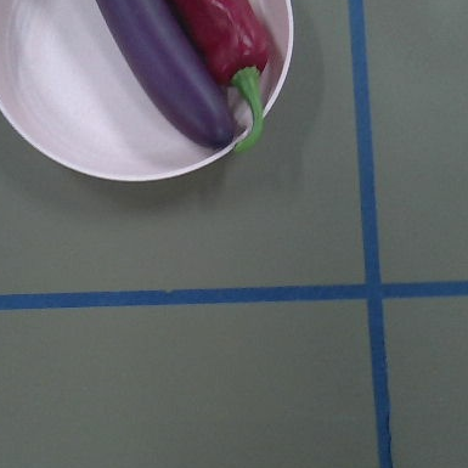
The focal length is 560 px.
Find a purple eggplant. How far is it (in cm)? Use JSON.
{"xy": [165, 62], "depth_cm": 33.4}
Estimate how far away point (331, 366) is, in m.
0.358
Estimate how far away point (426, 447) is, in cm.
35.3
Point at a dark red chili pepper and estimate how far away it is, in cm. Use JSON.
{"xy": [216, 13], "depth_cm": 33.3}
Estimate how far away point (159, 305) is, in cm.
36.3
